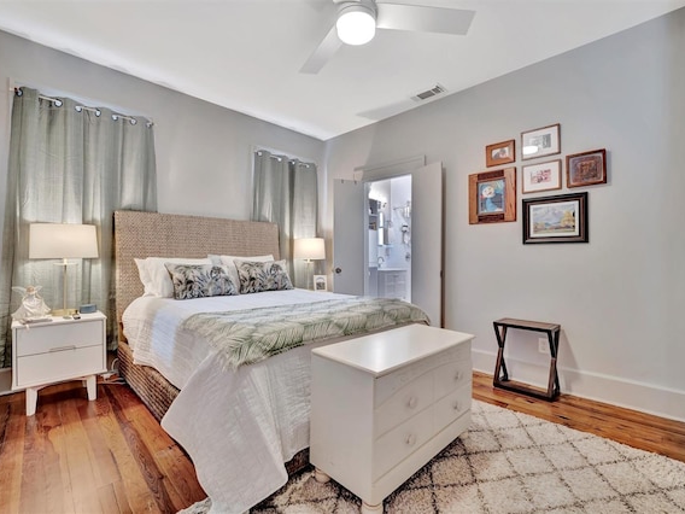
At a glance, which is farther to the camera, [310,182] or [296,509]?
[310,182]

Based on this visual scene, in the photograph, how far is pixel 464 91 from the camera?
3.31 m

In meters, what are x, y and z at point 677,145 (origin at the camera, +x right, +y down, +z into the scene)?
(2.27, -0.76, 2.22)

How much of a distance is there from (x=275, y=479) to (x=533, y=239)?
264 centimetres

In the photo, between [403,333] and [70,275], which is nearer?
[403,333]

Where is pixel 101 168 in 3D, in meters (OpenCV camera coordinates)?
(-2.10, -0.78, 3.03)

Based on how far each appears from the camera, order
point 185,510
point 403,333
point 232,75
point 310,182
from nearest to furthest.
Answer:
1. point 185,510
2. point 403,333
3. point 232,75
4. point 310,182

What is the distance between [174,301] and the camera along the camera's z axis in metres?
2.67

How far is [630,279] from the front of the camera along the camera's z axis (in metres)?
2.40

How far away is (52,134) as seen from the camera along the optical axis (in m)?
2.79

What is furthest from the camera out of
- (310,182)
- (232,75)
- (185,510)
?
(310,182)

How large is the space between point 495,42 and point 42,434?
158 inches

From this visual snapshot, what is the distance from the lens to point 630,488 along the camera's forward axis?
5.03 ft

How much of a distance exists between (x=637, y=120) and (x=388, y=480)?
9.46ft

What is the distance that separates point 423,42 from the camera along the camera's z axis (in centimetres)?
255

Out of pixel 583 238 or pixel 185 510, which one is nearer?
pixel 185 510

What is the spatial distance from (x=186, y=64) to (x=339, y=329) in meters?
2.68

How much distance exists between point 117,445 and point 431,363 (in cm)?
182

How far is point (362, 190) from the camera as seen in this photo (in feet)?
14.3

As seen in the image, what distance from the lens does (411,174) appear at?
3761 millimetres

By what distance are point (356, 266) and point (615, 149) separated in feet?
9.16

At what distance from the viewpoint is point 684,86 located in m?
2.19

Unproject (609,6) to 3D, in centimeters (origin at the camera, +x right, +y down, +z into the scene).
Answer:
(176, -164, 217)
